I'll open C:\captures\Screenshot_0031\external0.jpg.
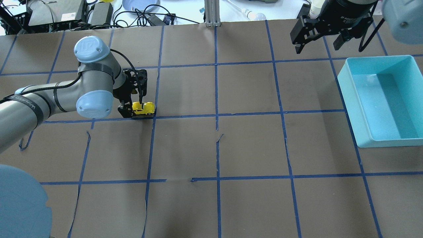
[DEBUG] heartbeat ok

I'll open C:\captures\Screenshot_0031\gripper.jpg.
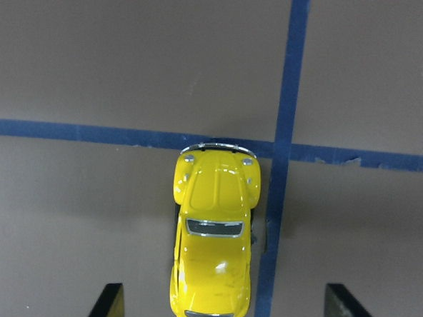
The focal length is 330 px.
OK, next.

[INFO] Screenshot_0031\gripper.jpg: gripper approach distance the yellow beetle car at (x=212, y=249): 0.8 cm.
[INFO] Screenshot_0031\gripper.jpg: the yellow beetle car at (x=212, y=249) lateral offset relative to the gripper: Left: 0.4 cm.
